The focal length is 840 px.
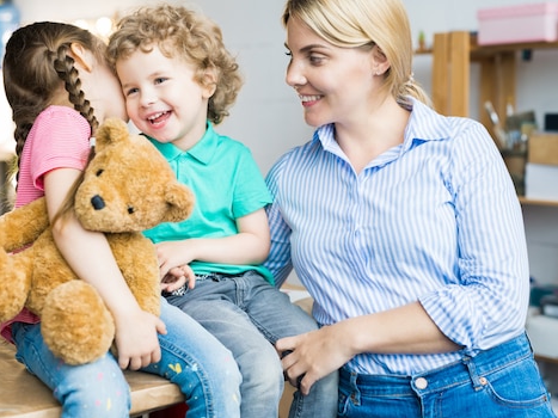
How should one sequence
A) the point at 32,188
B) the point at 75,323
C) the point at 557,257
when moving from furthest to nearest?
the point at 557,257 → the point at 32,188 → the point at 75,323

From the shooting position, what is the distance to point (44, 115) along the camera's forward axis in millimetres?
1276

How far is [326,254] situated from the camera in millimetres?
1442

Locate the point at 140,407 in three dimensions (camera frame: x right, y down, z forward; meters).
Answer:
(-0.19, 0.28, 1.17)

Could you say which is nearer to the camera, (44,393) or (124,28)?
(44,393)

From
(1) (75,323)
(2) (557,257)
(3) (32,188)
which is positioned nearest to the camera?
(1) (75,323)

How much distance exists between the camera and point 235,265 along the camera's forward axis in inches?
58.3

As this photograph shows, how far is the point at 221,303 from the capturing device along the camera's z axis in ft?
4.54

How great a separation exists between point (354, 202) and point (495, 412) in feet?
1.33

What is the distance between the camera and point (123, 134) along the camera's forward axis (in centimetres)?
117

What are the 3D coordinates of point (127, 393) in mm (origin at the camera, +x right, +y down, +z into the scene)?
(-204, 249, 1124)

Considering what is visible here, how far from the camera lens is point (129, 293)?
117cm

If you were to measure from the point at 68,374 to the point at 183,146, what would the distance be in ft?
1.75

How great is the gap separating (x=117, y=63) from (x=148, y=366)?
20.9 inches

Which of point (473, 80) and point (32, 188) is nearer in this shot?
point (32, 188)

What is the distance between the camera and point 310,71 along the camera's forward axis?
4.64ft

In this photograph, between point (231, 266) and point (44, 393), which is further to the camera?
point (231, 266)

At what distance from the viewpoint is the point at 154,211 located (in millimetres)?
1141

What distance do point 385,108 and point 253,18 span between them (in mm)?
2400

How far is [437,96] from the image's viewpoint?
276 cm

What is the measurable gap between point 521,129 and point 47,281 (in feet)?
6.46

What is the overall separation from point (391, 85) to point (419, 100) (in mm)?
110

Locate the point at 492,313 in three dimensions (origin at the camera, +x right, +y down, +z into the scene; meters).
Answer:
(0.34, 0.17, 1.34)
